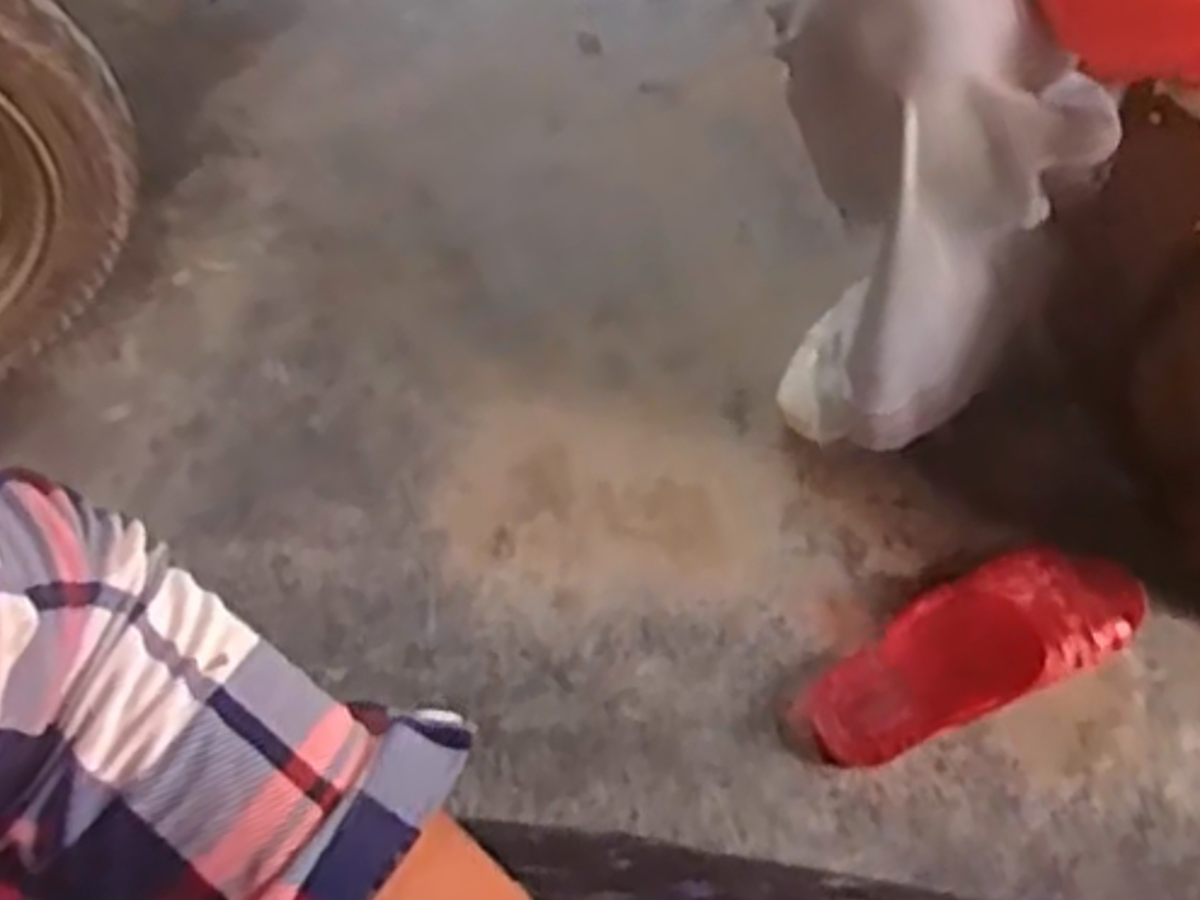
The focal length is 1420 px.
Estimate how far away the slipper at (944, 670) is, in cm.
90.6
